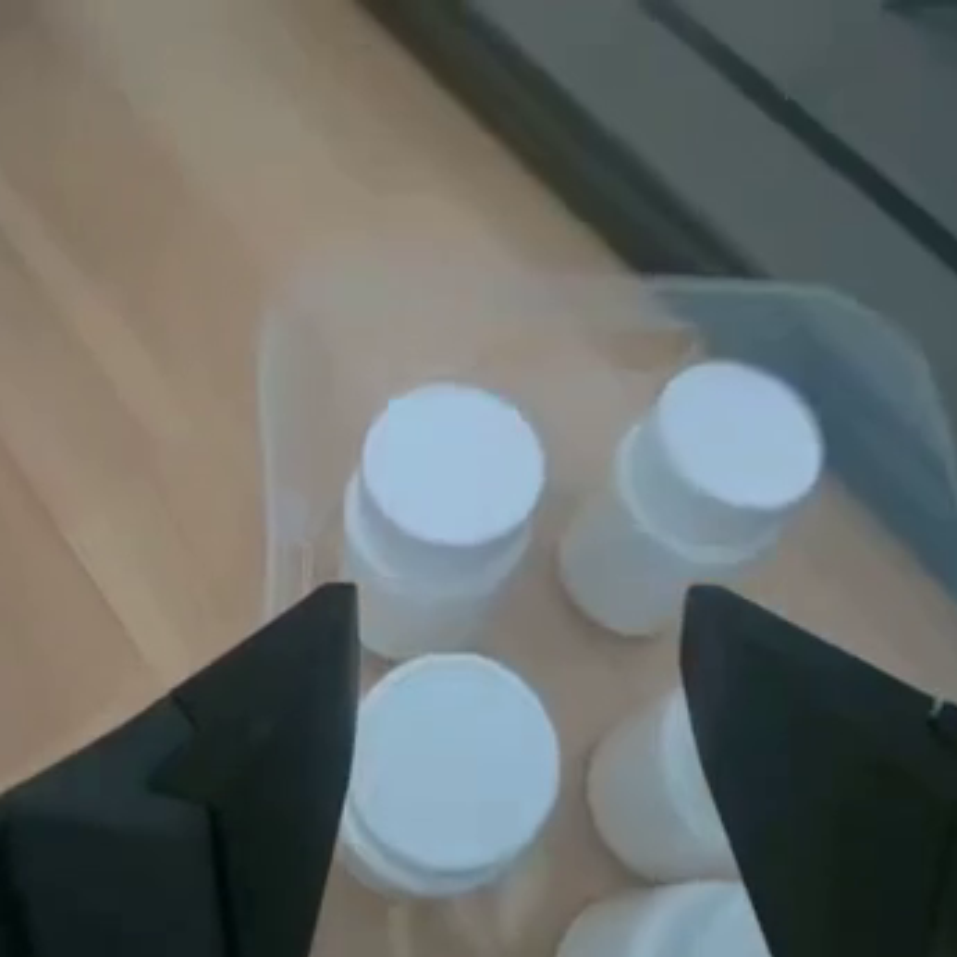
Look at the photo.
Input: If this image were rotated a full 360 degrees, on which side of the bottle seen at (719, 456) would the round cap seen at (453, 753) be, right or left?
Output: left
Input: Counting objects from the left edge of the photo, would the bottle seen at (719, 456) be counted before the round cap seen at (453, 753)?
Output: no
